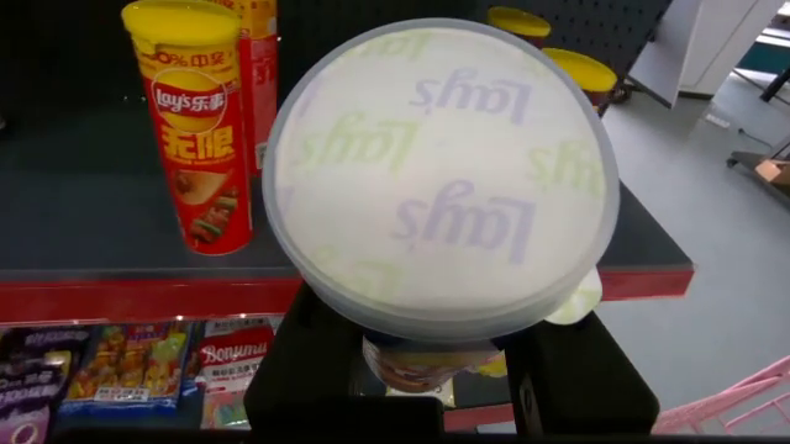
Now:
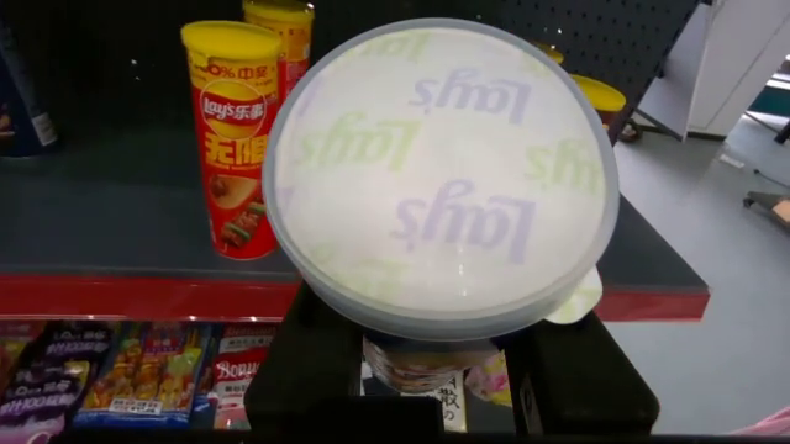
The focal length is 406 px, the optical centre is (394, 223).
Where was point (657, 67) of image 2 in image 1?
[649, 34]
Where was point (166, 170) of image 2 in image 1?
[130, 158]
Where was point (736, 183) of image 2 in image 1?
[721, 143]
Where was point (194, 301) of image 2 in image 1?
[166, 301]
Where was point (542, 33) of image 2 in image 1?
[529, 1]
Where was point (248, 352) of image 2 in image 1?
[235, 334]
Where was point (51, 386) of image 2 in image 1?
[32, 378]
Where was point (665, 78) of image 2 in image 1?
[657, 42]
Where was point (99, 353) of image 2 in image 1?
[80, 342]
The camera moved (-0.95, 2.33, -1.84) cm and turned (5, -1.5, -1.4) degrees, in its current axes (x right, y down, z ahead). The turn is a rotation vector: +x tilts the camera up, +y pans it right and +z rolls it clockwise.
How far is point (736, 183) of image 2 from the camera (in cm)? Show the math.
Match in image 1: (721, 143)
Lens distortion: small
With the camera's turn undone = (721, 143) rotated by (-5, 1.5, 1.4) degrees = (736, 186)
Parallax in y = 186 − 183 = 3 px, too small to triangulate
Depth ≈ 302.8 cm
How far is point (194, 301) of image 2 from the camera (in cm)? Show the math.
Match in image 1: (166, 301)
Lens distortion: small
With the camera's turn undone = (166, 301) rotated by (-5, 1.5, 1.4) degrees = (173, 331)
Parallax in y = 331 − 301 = 30 px
Pixels from centre = 331 − 223 = 108 px
Depth = (focal length × move down − pixels from centre × move ahead) ÷ parallax = (406 × 2.33 − 108 × (-1.84)) ÷ 30 = (945.98 − (-198.72)) ÷ 30 = 1144.7 ÷ 30 = 38.2 cm
